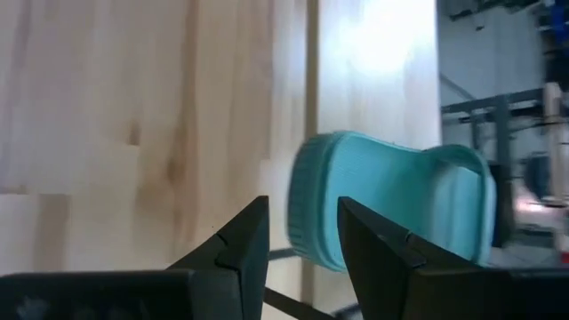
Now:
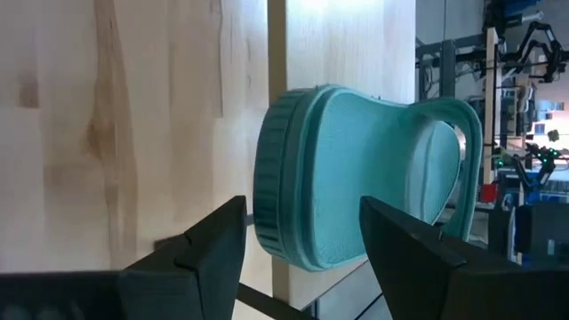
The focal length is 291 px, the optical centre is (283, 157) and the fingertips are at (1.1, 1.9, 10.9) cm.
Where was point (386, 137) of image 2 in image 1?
[402, 177]
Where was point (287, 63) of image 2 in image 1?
[318, 113]
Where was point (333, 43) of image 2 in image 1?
[357, 98]
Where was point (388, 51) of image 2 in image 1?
[409, 106]
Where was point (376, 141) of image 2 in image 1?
[392, 180]
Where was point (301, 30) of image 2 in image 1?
[330, 89]
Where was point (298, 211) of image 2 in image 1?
[316, 223]
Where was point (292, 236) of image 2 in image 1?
[312, 243]
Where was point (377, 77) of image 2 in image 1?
[399, 128]
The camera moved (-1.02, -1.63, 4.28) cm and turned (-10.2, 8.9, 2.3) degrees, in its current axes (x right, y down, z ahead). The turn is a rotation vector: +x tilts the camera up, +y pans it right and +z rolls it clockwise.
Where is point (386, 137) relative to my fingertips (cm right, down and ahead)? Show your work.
Match in image 1: (402, 177)
Lens distortion: small
Corrected for the turn = (402, 177) rotated by (10.2, -8.9, -2.3) degrees = (352, 122)
Shift in x = 352 - 386 = -34 px
Pixels from centre = 352 - 283 = 69 px
Depth = (focal length * move right - pixels from centre * move ahead) / shift = (291 * (-1.02) - 69 * 4.28) / (-34) = (-296.82 - 295.32) / (-34) = -592.14 / (-34) = 17.4 cm
Right of the camera = (x - centre x) * depth / focal length = (386 - 283) * 17.4 / 291 = 6.2 cm
Down from the camera = (y - centre y) * depth / focal length = (137 - 157) * 17.4 / 291 = -1.2 cm
From the fingertips = (right, down, depth) - fingertips = (6.2, -1.2, 17.4) - (1.1, 1.9, 10.9) = (5.1, -3.1, 6.5) cm
Between the fingers? no
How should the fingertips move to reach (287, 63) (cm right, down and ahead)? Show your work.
Match in image 1: (318, 113)
Lens distortion: small
Corrected for the turn = (318, 113) rotated by (10.2, -8.9, -2.3) degrees = (270, 58)
Shift in x = 270 - 287 = -17 px
Pixels from centre = 270 - 283 = -13 px
Depth = (focal length * move right - pixels from centre * move ahead) / shift = (291 * (-1.02) - (-13) * 4.28) / (-17) = (-296.82 - (-55.64)) / (-17) = -241.18 / (-17) = 14.2 cm
Right of the camera = (x - centre x) * depth / focal length = (287 - 283) * 14.2 / 291 = 0.2 cm
Down from the camera = (y - centre y) * depth / focal length = (63 - 157) * 14.2 / 291 = -4.6 cm
From the fingertips = (right, down, depth) - fingertips = (0.2, -4.6, 14.2) - (1.1, 1.9, 10.9) = (-0.9, -6.5, 3.3) cm
Between the fingers? no
